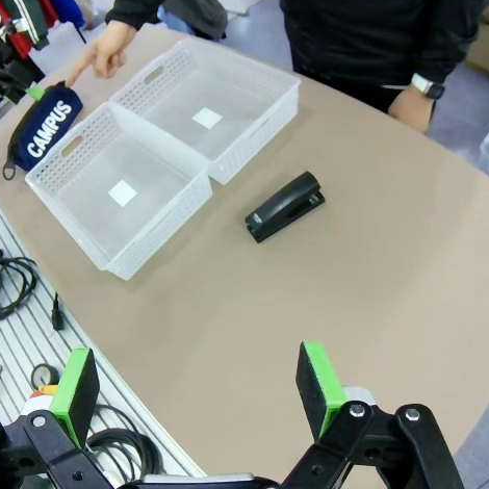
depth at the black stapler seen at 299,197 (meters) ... 0.49
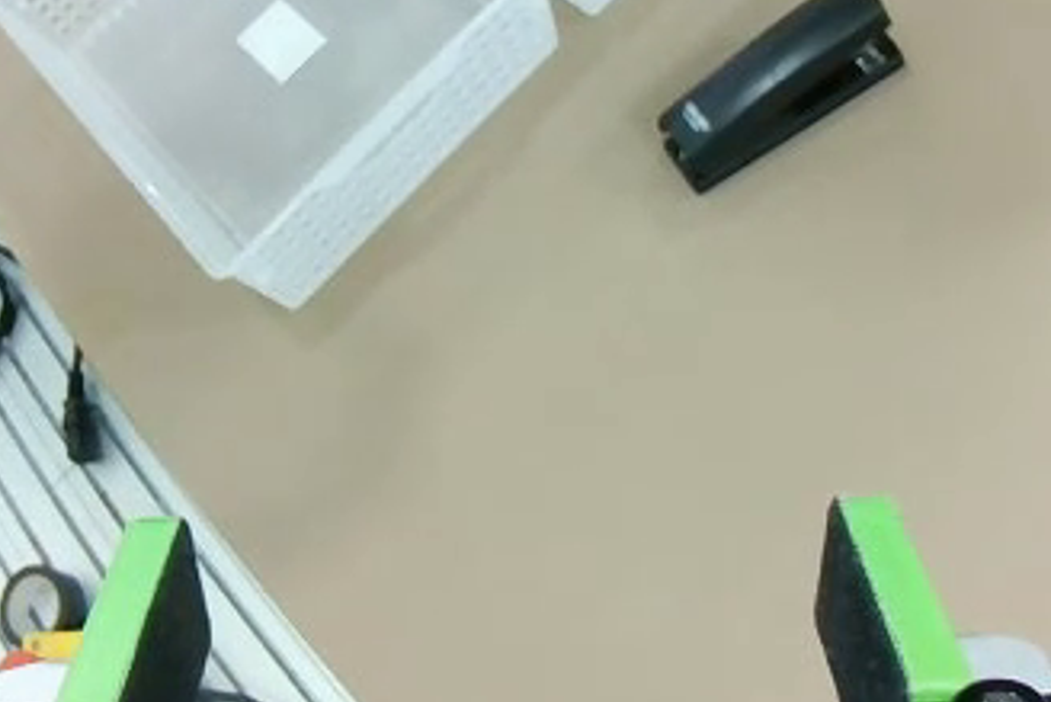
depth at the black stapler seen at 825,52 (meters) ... 0.49
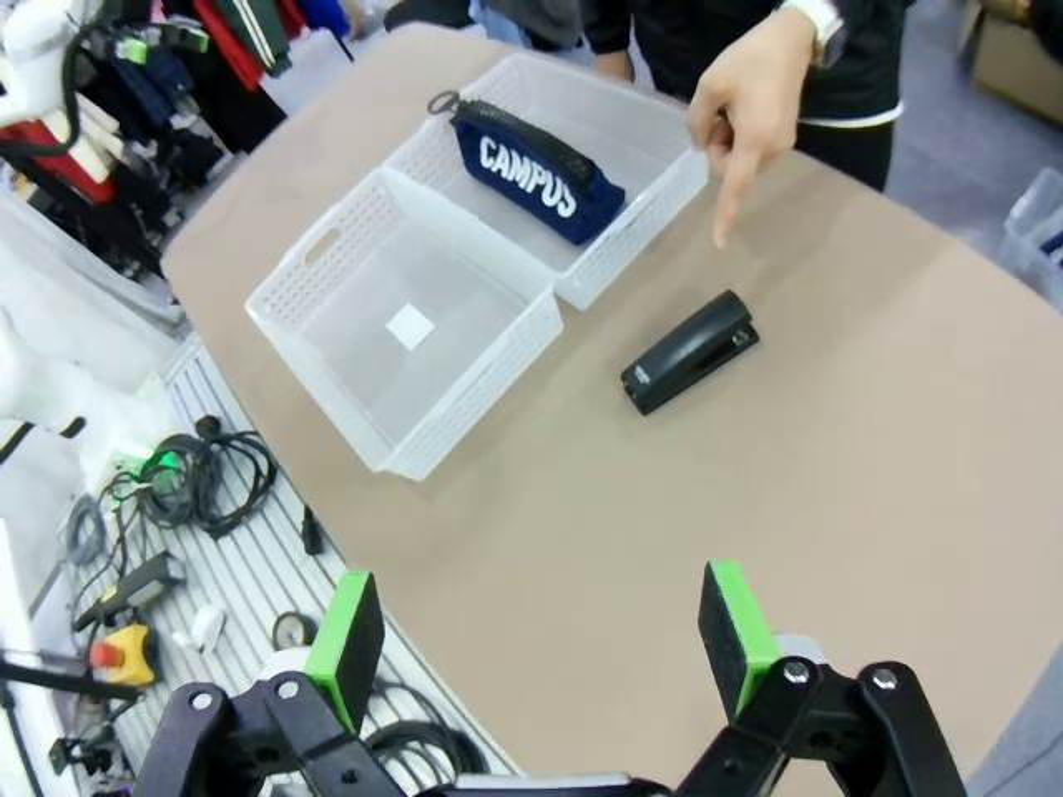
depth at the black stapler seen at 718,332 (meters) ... 0.45
